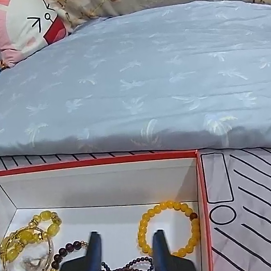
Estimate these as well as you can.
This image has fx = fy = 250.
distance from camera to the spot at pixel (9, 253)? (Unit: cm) 22.7 cm or so.
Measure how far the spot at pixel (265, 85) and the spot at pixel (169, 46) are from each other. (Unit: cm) My estimate is 27.8 cm.
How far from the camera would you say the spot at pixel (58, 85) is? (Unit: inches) About 19.6 in from the camera.
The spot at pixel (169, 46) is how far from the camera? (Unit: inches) Around 22.7 in.
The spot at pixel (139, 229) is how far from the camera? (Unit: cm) 22.9 cm, roughly.
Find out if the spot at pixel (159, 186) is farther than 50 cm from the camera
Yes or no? No.
